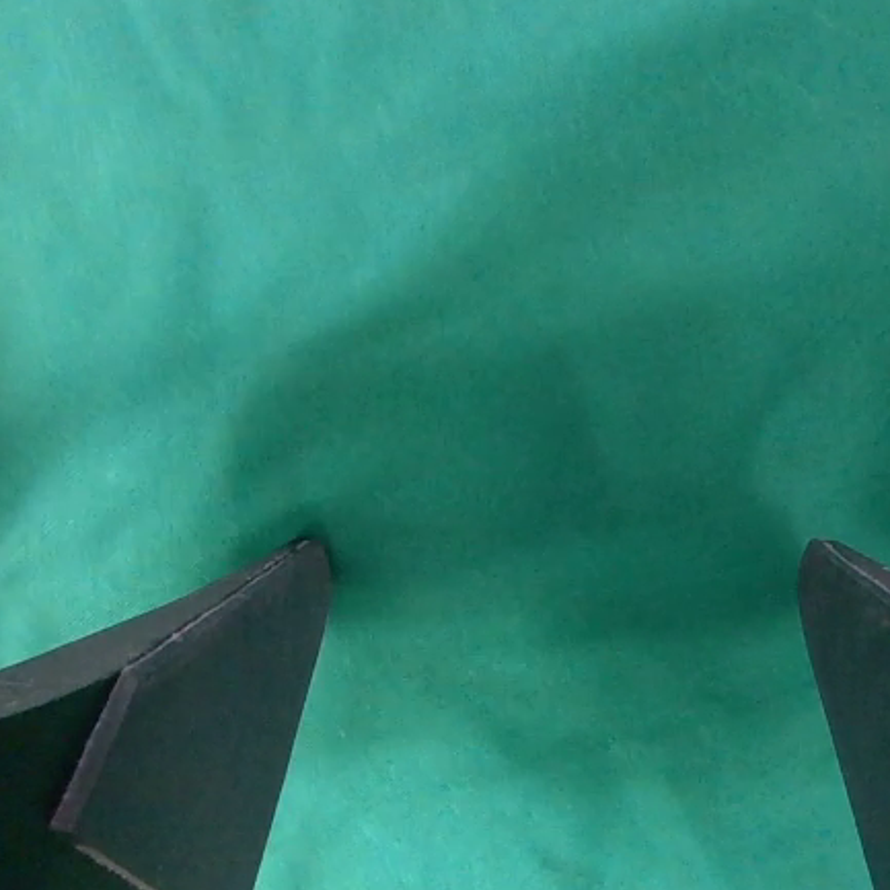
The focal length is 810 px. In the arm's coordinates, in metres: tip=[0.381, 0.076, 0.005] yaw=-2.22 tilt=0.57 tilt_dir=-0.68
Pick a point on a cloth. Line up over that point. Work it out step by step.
Cloth: at (560, 282)
Spot straight below the gripper: (547, 545)
Gap right in the picture ≈ 0.002 m
Gap up in the picture ≈ 0.048 m
Picture right, in the arm's axes = (cos(yaw), sin(yaw)) = (cos(-2.22), sin(-2.22)) = (-0.605, -0.797)
Picture up, in the arm's axes = (-sin(yaw), cos(yaw)) = (0.797, -0.605)
Move = gap right · picture right + gap up · picture up = 0.002 · (-0.605, -0.797) + 0.048 · (0.797, -0.605) = (0.037, -0.031) m
Goal = tip + move = (0.381, 0.076) + (0.037, -0.031) = (0.418, 0.045) m
Length of the move = √(0.037² + (-0.031)²) = 0.048 m
Already lined up (within 0.02 m)? 0.048 ≥ 0.02, so no
